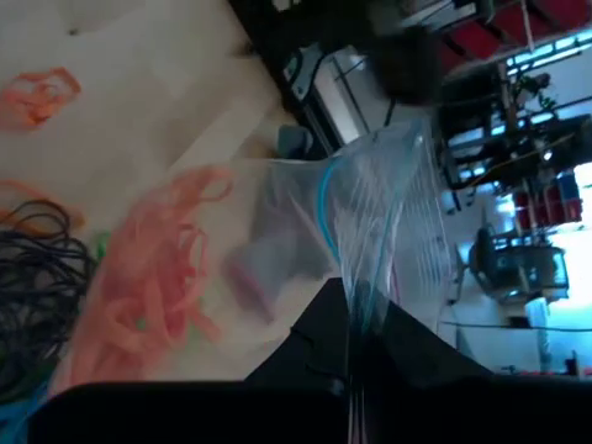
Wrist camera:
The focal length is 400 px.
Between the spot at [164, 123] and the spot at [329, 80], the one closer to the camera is the spot at [164, 123].
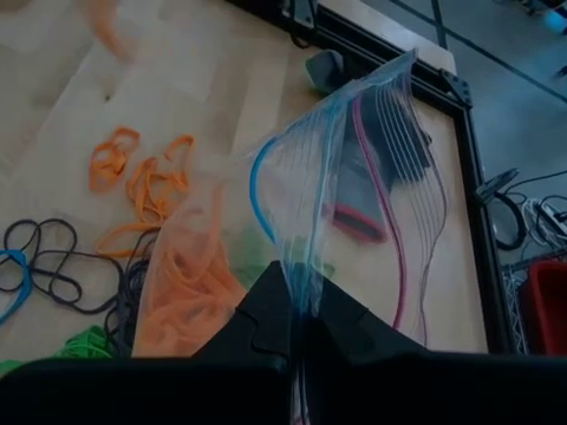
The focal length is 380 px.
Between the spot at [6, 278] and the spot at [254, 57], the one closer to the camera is the spot at [6, 278].
